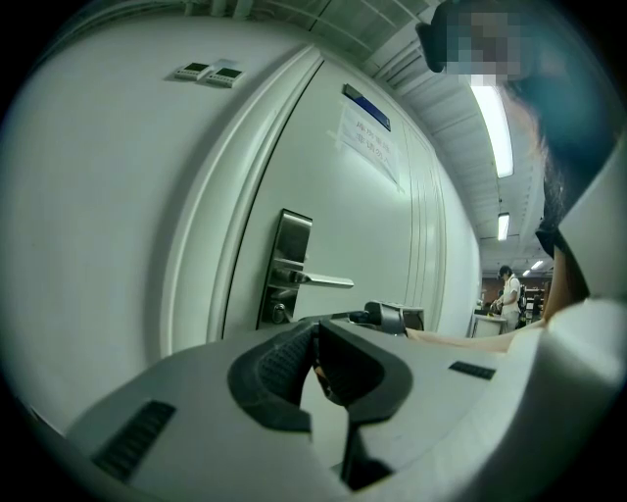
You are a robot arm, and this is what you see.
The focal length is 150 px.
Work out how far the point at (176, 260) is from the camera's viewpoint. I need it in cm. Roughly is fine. Looks like 18 cm.
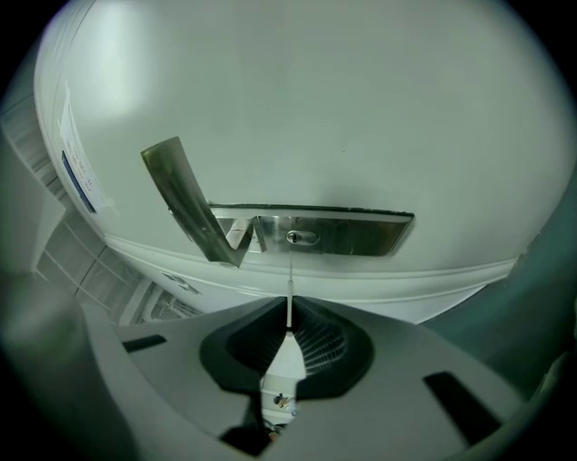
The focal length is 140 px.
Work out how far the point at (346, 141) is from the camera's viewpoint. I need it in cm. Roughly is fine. Looks like 9 cm.
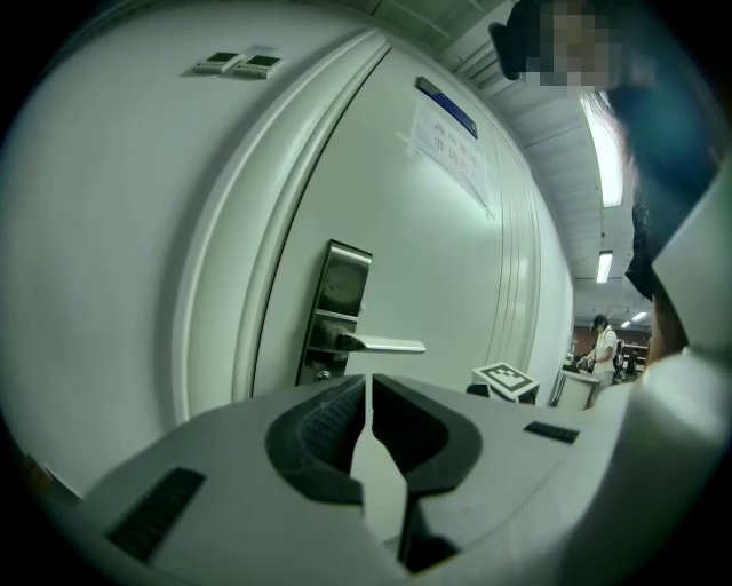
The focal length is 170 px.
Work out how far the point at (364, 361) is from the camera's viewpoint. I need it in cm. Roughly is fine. Looks like 27 cm.
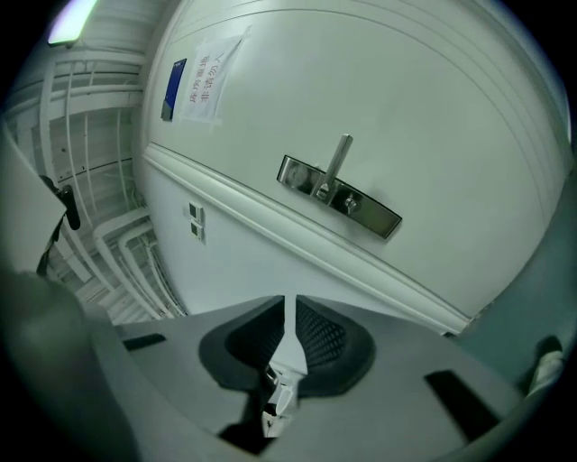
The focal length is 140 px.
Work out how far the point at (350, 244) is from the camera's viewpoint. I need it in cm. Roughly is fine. Looks like 38 cm.
